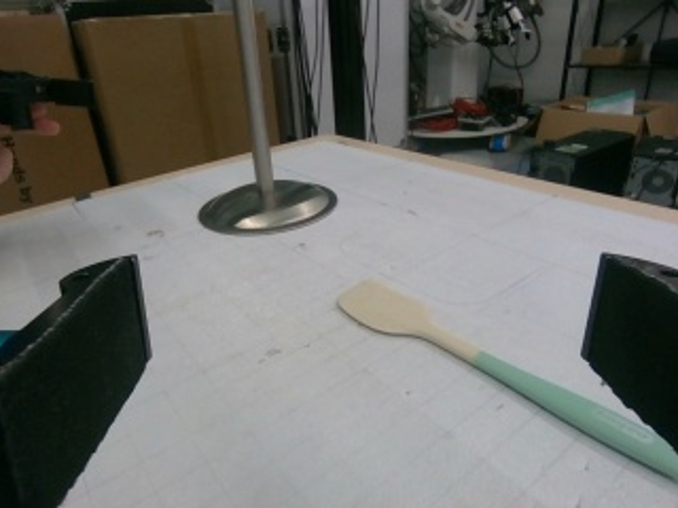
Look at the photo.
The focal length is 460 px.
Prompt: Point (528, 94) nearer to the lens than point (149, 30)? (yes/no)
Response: No

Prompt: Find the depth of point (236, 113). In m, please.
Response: 2.01 m

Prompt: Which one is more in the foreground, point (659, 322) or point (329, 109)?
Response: Point (659, 322)

